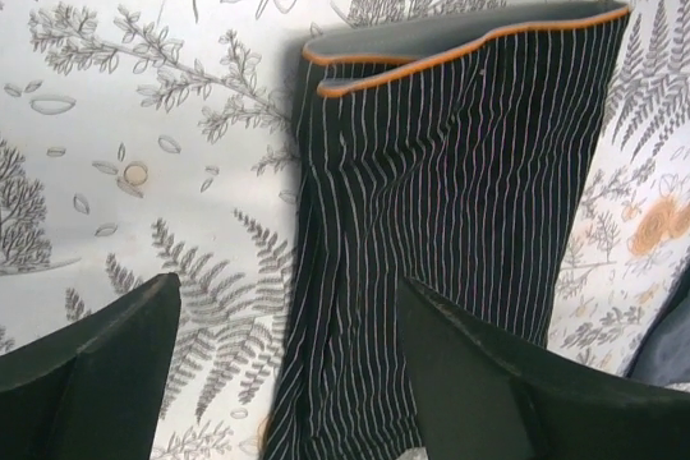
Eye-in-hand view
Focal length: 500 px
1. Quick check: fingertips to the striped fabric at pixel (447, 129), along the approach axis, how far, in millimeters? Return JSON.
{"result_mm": 76}
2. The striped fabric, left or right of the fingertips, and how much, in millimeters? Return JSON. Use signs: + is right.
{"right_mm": 63}
